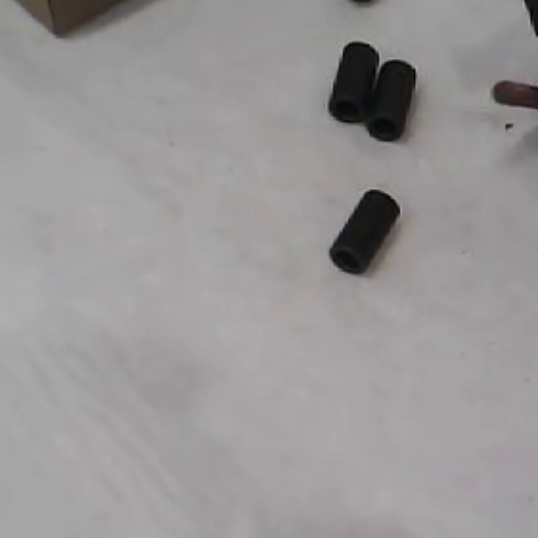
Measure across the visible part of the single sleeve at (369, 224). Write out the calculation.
Physical size ~ 3.7 cm
Edge pixels: (342, 268), (388, 195)
Size in pixels = sqrt((388 - 342)**2 + (268 - 195)**2) = 86 px
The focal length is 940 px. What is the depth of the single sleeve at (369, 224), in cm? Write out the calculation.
Distance = focal length * physical size / size in pixels = 940 * 3.7 / 86 = 40.4 cm
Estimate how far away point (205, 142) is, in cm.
43.4
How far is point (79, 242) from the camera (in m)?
0.406
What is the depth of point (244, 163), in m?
0.431
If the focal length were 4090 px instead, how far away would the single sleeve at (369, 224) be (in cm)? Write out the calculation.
Distance = focal length * physical size / size in pixels = 4090 * 3.7 / 86 = 176.0 cm
